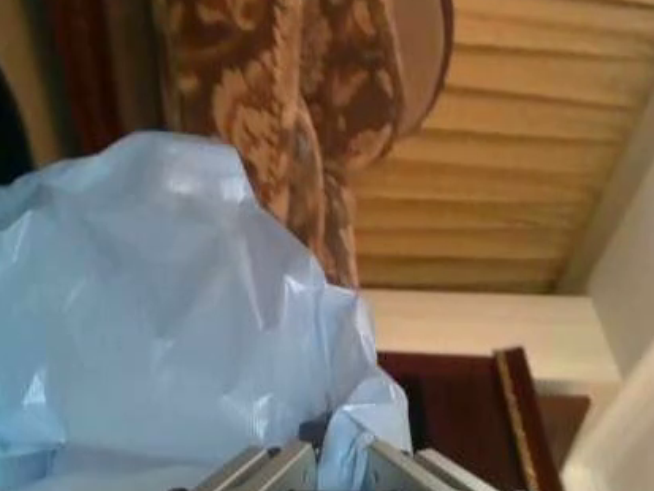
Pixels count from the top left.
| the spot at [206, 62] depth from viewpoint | 0.8 m |
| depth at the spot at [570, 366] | 2.7 m |
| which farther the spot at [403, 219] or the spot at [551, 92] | The spot at [403, 219] |
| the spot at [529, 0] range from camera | 2.4 m |
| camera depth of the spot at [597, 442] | 3.0 m |
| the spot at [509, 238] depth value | 3.2 m |
